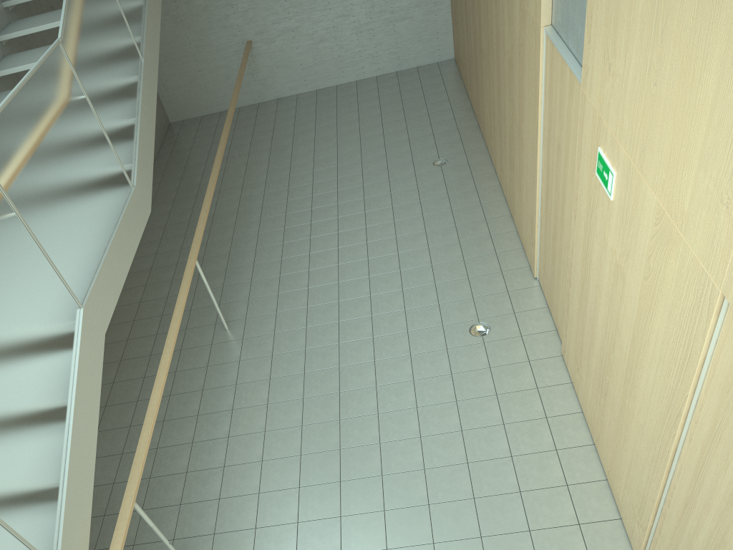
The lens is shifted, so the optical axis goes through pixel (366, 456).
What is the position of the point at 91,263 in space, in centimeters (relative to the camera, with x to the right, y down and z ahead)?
(-180, -126, 397)

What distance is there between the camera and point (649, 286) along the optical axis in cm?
290

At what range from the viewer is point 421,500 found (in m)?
4.38

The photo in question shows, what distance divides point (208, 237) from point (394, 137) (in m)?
2.89

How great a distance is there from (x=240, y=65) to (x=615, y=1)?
727cm

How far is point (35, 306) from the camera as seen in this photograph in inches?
131

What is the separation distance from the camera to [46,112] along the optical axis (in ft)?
12.2

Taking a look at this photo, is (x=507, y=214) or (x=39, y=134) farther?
(x=507, y=214)

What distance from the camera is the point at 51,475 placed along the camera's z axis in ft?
10.7

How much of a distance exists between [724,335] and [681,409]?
509mm

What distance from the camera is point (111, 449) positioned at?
5.35m

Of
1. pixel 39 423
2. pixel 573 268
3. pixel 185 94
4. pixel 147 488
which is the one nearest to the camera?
pixel 39 423

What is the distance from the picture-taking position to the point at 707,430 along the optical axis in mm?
2577

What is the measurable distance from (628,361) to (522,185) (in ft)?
9.84

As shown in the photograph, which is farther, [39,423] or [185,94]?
[185,94]

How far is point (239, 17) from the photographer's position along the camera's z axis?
896 cm

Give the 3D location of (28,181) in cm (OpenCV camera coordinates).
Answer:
(-191, -156, 344)

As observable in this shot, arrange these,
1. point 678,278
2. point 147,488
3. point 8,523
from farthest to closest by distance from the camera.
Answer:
point 147,488, point 8,523, point 678,278

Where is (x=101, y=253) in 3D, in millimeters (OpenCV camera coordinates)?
(-1794, -1379, 4114)

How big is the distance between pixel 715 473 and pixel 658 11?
6.07 ft

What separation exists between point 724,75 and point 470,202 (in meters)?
5.03

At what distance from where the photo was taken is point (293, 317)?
6047 mm

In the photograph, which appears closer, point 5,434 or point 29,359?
point 5,434
